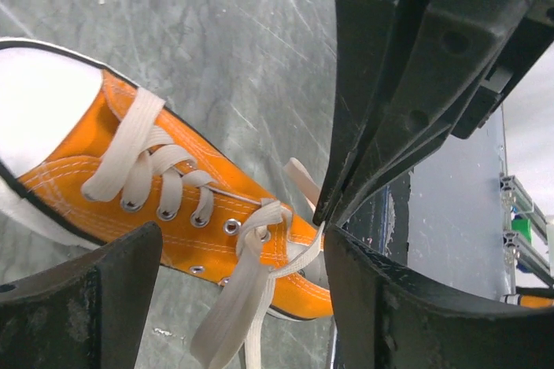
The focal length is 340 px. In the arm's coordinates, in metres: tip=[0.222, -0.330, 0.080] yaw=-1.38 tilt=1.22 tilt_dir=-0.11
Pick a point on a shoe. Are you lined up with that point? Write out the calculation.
Shoe: at (63, 142)
Spot straight below the gripper: (206, 235)
Offset right in the picture ≈ -0.069 m
Offset up in the picture ≈ 0.032 m
Picture right, in the arm's axes = (cos(yaw), sin(yaw)) = (cos(-1.38), sin(-1.38)) = (0.190, -0.982)
Picture up, in the arm's axes = (-sin(yaw), cos(yaw)) = (0.982, 0.190)
Move = offset right × picture right + offset up × picture up = -0.069 × (0.190, -0.982) + 0.032 × (0.982, 0.190) = (0.018, 0.074) m
New position = tip + move = (0.222, -0.330) + (0.018, 0.074) = (0.240, -0.256) m
Length of the move = √(0.018² + 0.074²) = 0.076 m
Lined up (within 0.02 m)? 0.076 ≥ 0.02, so no
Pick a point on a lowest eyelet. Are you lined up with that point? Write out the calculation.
Lowest eyelet: at (232, 224)
Spot straight below the gripper: (206, 235)
Offset right in the picture ≈ 0.013 m
Offset up in the picture ≈ 0.006 m
Picture right, in the arm's axes = (cos(yaw), sin(yaw)) = (cos(-1.38), sin(-1.38)) = (0.190, -0.982)
Picture up, in the arm's axes = (-sin(yaw), cos(yaw)) = (0.982, 0.190)
Move = offset right × picture right + offset up × picture up = 0.013 × (0.190, -0.982) + 0.006 × (0.982, 0.190) = (0.008, -0.012) m
New position = tip + move = (0.222, -0.330) + (0.008, -0.012) = (0.230, -0.342) m
Length of the move = √(0.008² + (-0.012)²) = 0.014 m
Lined up (within 0.02 m)? 0.014 < 0.02, so yes
